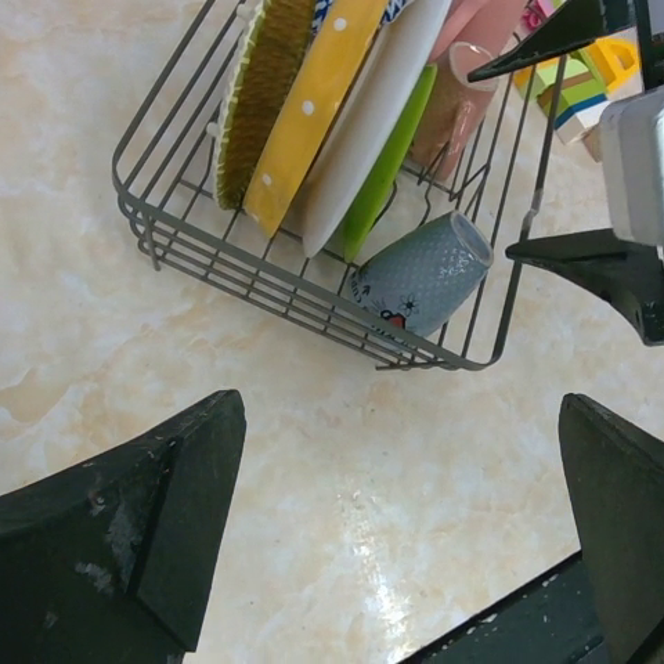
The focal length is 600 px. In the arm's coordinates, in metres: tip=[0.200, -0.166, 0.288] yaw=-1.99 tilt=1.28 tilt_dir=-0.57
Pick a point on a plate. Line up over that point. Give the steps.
Plate: at (345, 40)
Going straight down, the gripper lands at: (213, 505)
Error right in the picture ~ 0.009 m
Error up in the picture ~ 0.208 m
Picture right, in the arm's axes = (cos(yaw), sin(yaw)) = (cos(-1.99), sin(-1.99)) = (-0.407, -0.913)
Picture up, in the arm's axes = (-sin(yaw), cos(yaw)) = (0.913, -0.407)
Move = error right * picture right + error up * picture up = 0.009 * (-0.407, -0.913) + 0.208 * (0.913, -0.407) = (0.186, -0.093) m
Goal = tip + move = (0.200, -0.166) + (0.186, -0.093) = (0.386, -0.259) m
Length of the move = sqrt(0.186**2 + (-0.093)**2) = 0.208 m
Lined up before moving (within 0.02 m)? 0.208 >= 0.02, so no
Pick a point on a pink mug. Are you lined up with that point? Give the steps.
Pink mug: at (458, 103)
Going straight down, the gripper lands at: (213, 505)
Error right in the picture ~ 0.131 m
Error up in the picture ~ 0.288 m
Picture right, in the arm's axes = (cos(yaw), sin(yaw)) = (cos(-1.99), sin(-1.99)) = (-0.407, -0.913)
Picture up, in the arm's axes = (-sin(yaw), cos(yaw)) = (0.913, -0.407)
Move = error right * picture right + error up * picture up = 0.131 * (-0.407, -0.913) + 0.288 * (0.913, -0.407) = (0.210, -0.237) m
Goal = tip + move = (0.200, -0.166) + (0.210, -0.237) = (0.410, -0.403) m
Length of the move = sqrt(0.210**2 + (-0.237)**2) = 0.317 m
Lined up (within 0.02 m)? 0.317 >= 0.02, so no
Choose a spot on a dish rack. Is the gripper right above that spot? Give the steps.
Dish rack: at (161, 159)
Going straight down, the gripper lands at: (213, 505)
Error right in the picture ~ -0.065 m
Error up in the picture ~ 0.242 m
Picture right, in the arm's axes = (cos(yaw), sin(yaw)) = (cos(-1.99), sin(-1.99)) = (-0.407, -0.913)
Picture up, in the arm's axes = (-sin(yaw), cos(yaw)) = (0.913, -0.407)
Move = error right * picture right + error up * picture up = -0.065 * (-0.407, -0.913) + 0.242 * (0.913, -0.407) = (0.247, -0.039) m
Goal = tip + move = (0.200, -0.166) + (0.247, -0.039) = (0.447, -0.205) m
Length of the move = sqrt(0.247**2 + (-0.039)**2) = 0.250 m
Lined up (within 0.02 m)? 0.250 >= 0.02, so no
